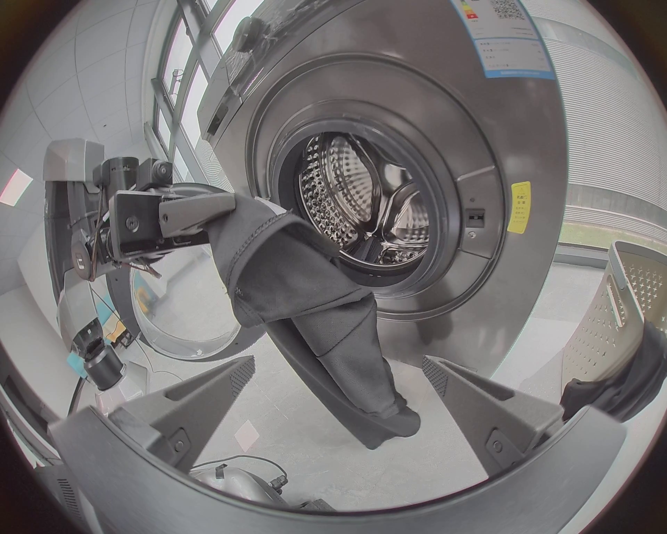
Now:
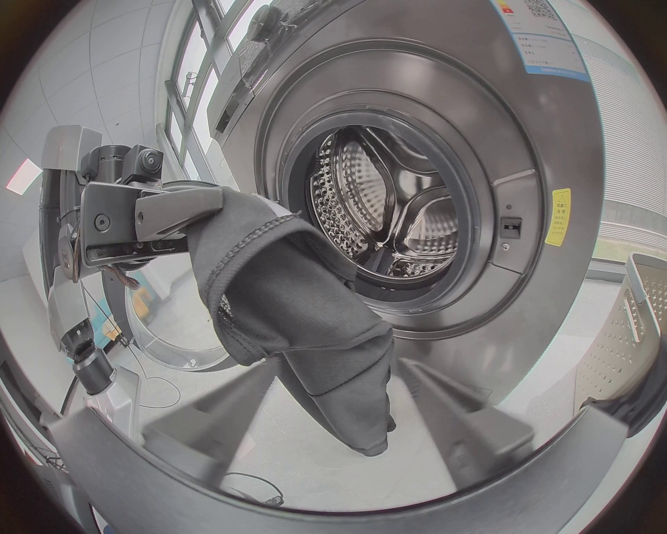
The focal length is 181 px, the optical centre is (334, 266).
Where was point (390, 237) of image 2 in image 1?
[378, 227]
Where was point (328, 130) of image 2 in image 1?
[311, 135]
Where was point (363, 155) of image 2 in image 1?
[349, 149]
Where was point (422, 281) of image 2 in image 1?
[405, 267]
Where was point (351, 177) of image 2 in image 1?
[340, 170]
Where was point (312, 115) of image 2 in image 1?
[296, 121]
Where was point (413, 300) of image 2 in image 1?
[396, 284]
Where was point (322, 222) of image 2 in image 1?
[312, 215]
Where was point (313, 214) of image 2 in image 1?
[302, 208]
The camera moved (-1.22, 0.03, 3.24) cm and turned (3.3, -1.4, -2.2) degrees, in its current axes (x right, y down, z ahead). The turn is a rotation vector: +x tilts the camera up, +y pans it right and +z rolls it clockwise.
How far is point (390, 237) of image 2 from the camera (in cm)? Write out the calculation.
Match in image 1: (378, 227)
Lens distortion: small
With the camera's turn undone = (378, 227) rotated by (-3.3, 1.4, 2.2) degrees = (383, 239)
Disparity in x = 383 - 390 = -7 px, too small to triangulate
Estimated depth ≈ 57.1 cm
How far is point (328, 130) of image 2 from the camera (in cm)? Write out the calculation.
Match in image 1: (311, 135)
Lens distortion: too large to triangulate
Estimated depth ≈ 18.8 cm
